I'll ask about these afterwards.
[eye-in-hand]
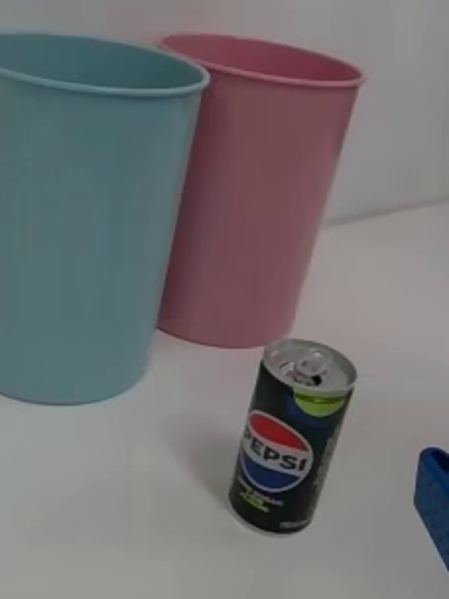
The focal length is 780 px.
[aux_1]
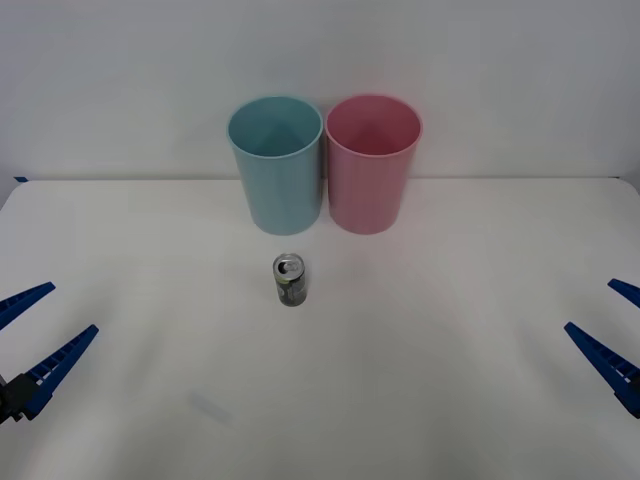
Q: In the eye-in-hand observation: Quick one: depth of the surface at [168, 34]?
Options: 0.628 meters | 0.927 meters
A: 0.628 meters
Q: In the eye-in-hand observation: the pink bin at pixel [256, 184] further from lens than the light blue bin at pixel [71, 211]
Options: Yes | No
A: Yes
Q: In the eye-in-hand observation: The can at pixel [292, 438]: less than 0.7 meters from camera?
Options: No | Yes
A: Yes
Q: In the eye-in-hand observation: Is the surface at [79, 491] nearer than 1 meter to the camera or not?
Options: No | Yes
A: Yes
